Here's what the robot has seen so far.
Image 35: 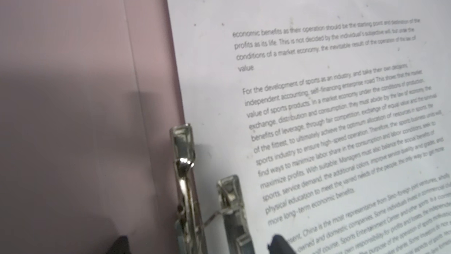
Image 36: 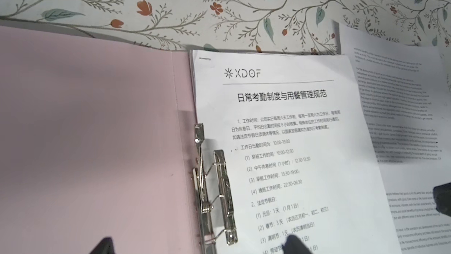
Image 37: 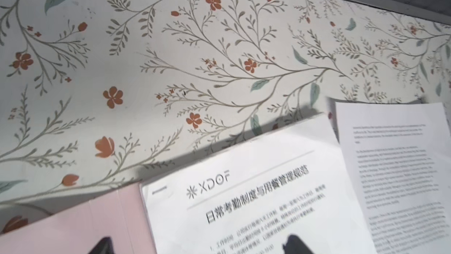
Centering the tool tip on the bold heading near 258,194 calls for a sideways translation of 2 in to the right.
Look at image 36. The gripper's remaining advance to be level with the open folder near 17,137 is 4 in.
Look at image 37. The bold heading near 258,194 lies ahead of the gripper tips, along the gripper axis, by 4 in.
